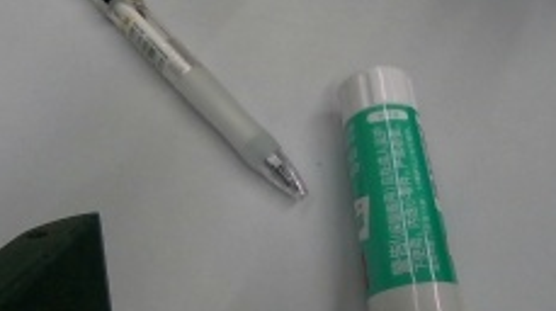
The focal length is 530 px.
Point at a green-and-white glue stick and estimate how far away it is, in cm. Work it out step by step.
Pixel: (404, 234)
Edge pixels: (360, 236), (442, 223)
Size in the image = √((442 - 360)² + (236 - 223)²) = 83 px
True size ≈ 2.3 cm
Distance from the camera = focal length × true size / size in the image = 530 × 2.3 / 83 = 14.7 cm
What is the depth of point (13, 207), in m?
0.148
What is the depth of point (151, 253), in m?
0.151
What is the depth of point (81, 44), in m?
0.177
